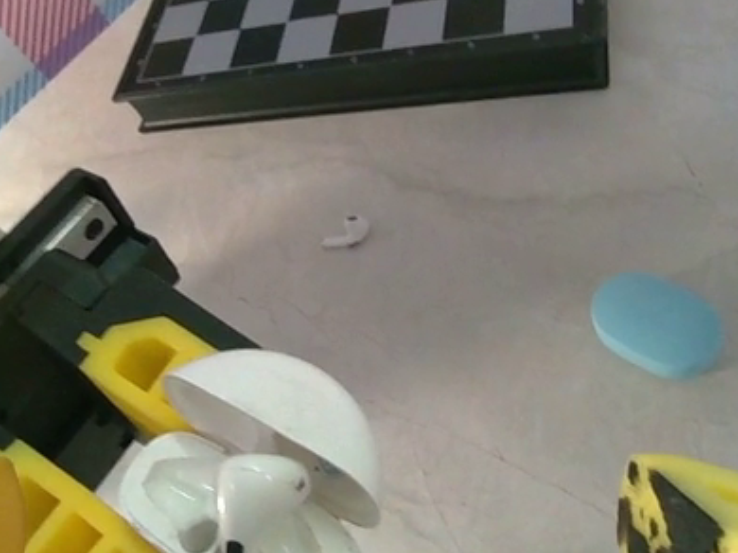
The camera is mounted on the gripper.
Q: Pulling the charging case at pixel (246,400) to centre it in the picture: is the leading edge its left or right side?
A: Right
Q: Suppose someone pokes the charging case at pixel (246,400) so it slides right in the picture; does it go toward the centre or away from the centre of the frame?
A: Toward the centre
